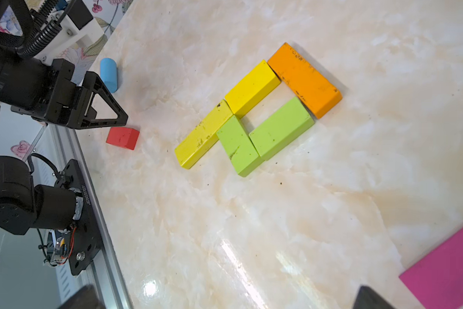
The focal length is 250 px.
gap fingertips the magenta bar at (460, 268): 6in.
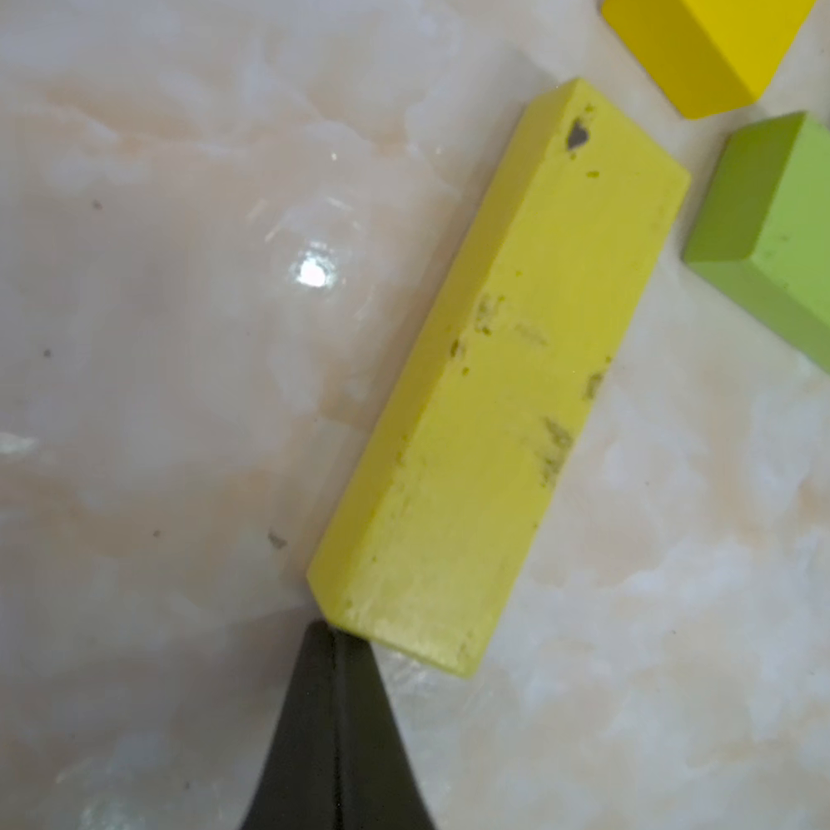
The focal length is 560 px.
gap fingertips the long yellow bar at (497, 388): 2in.
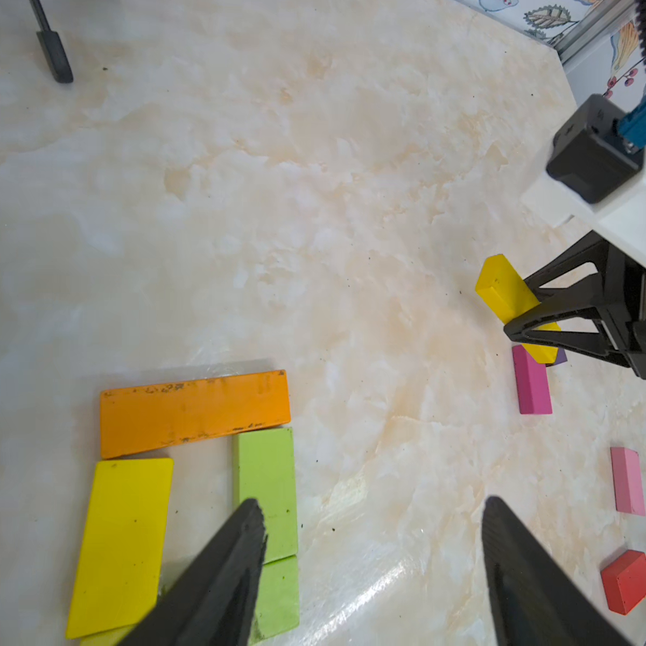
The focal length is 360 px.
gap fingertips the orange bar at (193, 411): 5in.
